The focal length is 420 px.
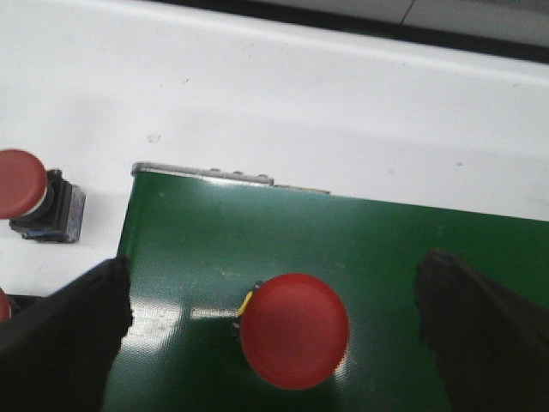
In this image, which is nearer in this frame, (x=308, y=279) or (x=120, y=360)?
(x=308, y=279)

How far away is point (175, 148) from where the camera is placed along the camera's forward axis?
312 mm

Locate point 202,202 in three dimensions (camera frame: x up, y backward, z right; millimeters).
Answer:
(-8, -228, -40)

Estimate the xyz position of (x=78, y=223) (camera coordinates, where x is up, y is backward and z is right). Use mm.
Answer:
(-24, -283, -131)

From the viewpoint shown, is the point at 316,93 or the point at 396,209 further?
the point at 316,93

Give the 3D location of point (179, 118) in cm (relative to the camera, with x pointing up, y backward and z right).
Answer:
(5.2, -31.9, -7.2)

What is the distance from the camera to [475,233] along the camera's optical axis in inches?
9.28

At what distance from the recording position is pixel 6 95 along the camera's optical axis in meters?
0.31

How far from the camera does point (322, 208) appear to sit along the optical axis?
23.3cm

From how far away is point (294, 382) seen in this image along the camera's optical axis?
0.14 meters

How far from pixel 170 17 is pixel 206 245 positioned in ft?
0.70

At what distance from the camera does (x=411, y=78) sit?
1.135 feet

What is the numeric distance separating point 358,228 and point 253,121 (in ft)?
0.44

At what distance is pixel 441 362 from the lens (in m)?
0.10

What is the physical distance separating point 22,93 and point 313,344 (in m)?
0.29

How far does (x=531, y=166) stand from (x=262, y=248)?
0.765 ft

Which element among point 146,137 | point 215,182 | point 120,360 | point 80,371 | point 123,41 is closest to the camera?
point 80,371

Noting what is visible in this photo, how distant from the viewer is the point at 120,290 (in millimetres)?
100

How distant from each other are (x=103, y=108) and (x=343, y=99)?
0.18 metres

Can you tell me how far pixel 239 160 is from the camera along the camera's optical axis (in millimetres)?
313

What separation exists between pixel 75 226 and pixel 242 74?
166 mm

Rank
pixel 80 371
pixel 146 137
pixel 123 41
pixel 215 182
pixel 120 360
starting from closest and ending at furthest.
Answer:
pixel 80 371 → pixel 120 360 → pixel 215 182 → pixel 146 137 → pixel 123 41

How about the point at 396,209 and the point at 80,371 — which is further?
the point at 396,209
